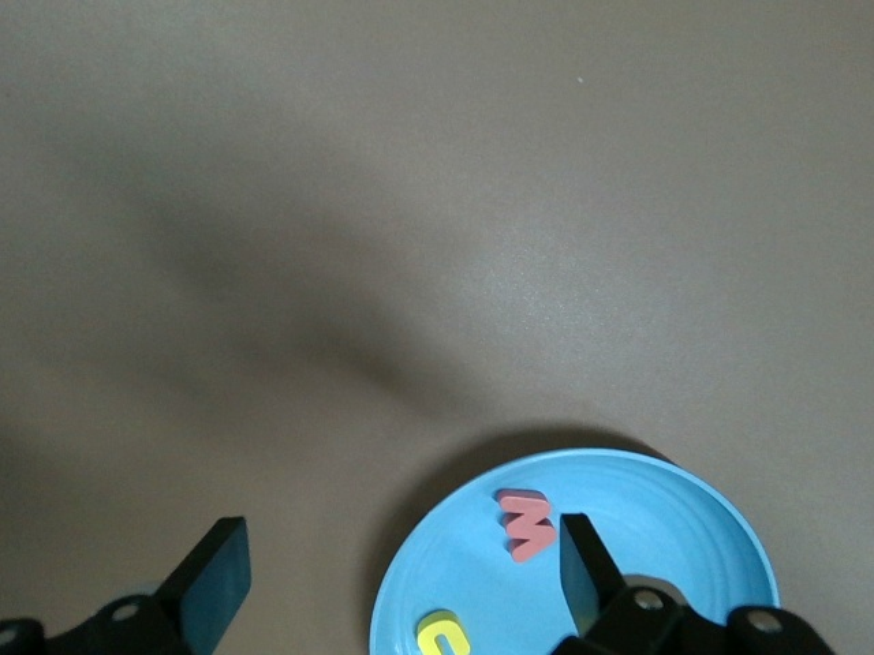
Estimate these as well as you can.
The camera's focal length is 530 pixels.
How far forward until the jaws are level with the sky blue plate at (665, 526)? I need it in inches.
3.6

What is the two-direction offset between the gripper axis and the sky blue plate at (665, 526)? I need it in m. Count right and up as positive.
(0.124, -0.049)

